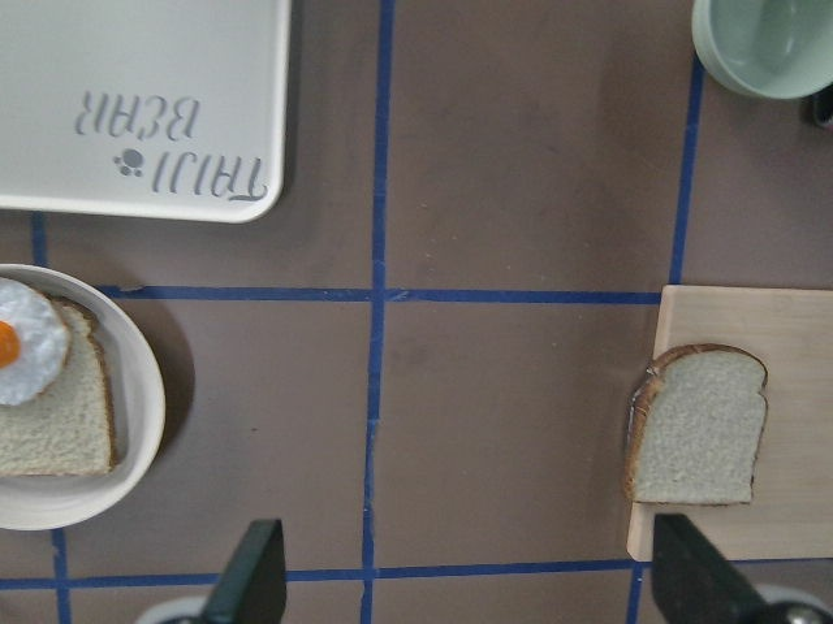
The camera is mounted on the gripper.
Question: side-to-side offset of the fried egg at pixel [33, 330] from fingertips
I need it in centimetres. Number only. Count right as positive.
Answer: -27.9

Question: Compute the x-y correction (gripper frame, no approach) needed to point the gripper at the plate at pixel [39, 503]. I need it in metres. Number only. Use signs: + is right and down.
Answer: (-0.299, 0.119)

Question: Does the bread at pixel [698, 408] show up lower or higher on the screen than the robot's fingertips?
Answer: higher

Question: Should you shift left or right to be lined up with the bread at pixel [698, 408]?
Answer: right

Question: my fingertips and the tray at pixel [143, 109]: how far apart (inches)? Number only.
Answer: 15.2

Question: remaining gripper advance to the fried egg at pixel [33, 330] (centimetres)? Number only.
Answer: 25.9

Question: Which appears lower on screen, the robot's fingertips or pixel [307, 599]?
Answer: pixel [307, 599]

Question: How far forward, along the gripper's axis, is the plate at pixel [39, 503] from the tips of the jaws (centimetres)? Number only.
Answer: 28.1

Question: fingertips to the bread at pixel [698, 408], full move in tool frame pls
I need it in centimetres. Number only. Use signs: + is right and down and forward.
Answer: (21.0, 5.5, 31.9)

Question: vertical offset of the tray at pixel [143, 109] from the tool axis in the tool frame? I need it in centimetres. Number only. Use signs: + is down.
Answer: -16.9

